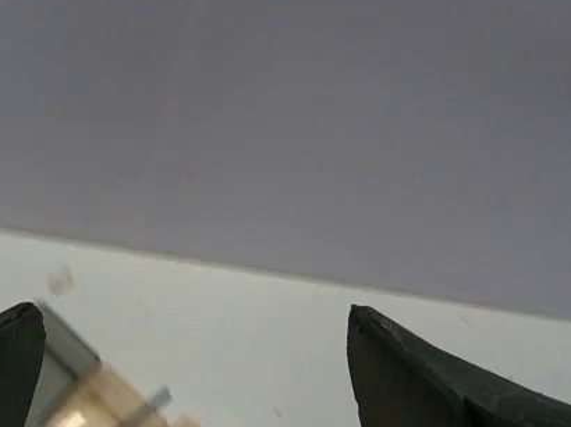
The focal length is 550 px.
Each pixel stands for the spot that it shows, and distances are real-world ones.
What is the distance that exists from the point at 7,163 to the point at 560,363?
28.08 inches

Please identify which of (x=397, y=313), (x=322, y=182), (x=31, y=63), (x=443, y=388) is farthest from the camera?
(x=397, y=313)

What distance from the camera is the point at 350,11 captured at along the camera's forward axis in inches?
16.03

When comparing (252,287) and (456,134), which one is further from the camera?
(252,287)

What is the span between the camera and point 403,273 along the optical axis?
68.6cm

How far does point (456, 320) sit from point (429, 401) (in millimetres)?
668

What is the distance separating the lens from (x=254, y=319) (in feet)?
1.997

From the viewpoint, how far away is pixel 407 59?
444mm

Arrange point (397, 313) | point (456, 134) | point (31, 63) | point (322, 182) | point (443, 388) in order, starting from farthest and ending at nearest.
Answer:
point (397, 313) > point (322, 182) > point (456, 134) > point (31, 63) > point (443, 388)

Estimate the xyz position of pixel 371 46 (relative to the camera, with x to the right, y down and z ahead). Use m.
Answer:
(0.063, -0.125, 0.432)

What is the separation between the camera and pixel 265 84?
0.449 m

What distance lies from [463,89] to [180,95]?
9.05 inches

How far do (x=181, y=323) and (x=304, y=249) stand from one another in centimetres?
16.3

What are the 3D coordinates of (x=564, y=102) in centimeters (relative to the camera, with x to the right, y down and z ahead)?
(23.0, -9.1, 49.4)

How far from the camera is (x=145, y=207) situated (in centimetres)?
55.3

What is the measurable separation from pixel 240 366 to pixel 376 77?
1.031ft

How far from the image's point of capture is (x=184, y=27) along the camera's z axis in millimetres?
401

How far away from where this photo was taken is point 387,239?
0.630 meters

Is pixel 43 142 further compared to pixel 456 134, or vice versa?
pixel 456 134

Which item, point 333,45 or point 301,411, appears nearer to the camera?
point 333,45

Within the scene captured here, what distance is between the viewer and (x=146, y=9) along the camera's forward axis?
387 millimetres

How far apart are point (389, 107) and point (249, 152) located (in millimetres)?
125

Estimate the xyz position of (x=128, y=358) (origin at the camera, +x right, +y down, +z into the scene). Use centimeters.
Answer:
(-15.6, 14.5, 52.5)
